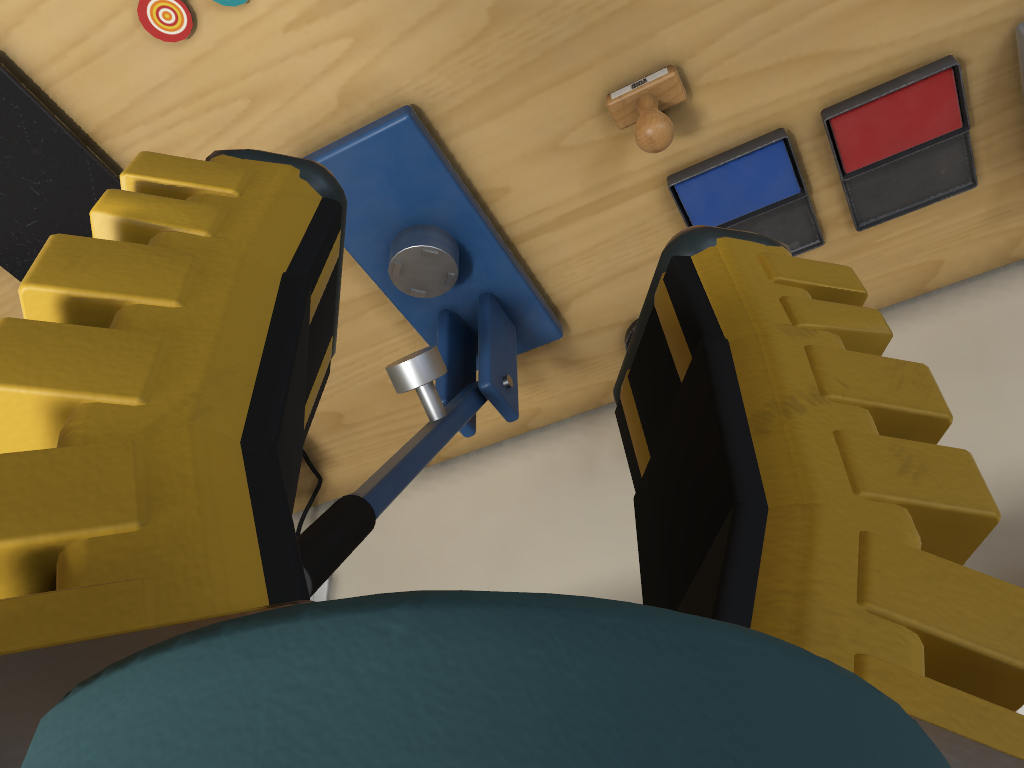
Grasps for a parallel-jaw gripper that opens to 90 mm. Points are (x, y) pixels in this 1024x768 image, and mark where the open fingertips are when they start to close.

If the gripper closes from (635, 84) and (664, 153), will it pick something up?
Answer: Yes

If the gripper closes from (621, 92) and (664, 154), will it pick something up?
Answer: Yes

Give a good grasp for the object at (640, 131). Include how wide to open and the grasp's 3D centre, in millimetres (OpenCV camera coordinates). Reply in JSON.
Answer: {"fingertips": [[614, 143], [688, 94]], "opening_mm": 70, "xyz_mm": [111, -212, 720]}

